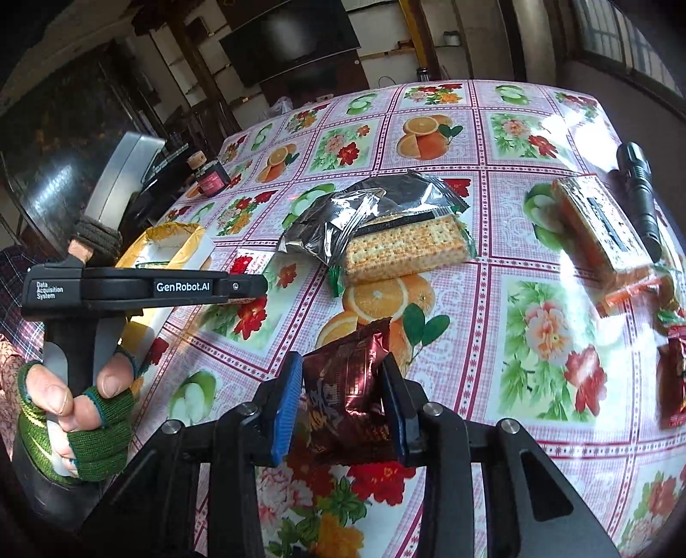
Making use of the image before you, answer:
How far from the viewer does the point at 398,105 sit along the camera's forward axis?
0.312 meters

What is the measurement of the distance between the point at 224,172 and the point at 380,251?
39.8cm

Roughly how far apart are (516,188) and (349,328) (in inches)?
7.83

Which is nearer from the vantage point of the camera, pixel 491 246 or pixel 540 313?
pixel 540 313

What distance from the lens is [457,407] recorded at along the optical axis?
11.9cm

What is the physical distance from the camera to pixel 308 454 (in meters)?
0.128

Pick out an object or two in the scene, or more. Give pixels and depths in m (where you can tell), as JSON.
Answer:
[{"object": "green-edged cracker pack", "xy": [407, 249], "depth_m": 0.173}, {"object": "dark brown foil snack packet", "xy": [350, 378], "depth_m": 0.101}, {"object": "black flashlight", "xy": [641, 202]}, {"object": "green fingerless glove", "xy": [106, 449]}, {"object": "silver foil bag", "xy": [339, 215], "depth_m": 0.186}, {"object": "orange-edged cracker pack", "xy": [596, 228]}]

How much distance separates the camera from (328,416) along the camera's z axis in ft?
0.325

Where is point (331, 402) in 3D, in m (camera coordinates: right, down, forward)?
(-0.003, 0.045, 0.099)

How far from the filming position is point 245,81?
73.40 inches

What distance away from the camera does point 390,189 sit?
212 mm

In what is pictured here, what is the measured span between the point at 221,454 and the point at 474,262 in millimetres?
182

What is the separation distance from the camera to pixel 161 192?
56.03 inches

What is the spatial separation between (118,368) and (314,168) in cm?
32.6

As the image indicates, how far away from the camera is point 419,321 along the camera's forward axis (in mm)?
159

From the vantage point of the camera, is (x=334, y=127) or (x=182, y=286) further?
(x=334, y=127)

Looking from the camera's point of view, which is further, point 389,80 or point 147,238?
point 389,80

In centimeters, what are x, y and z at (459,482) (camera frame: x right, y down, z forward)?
(2.8, 4.4, 4.5)
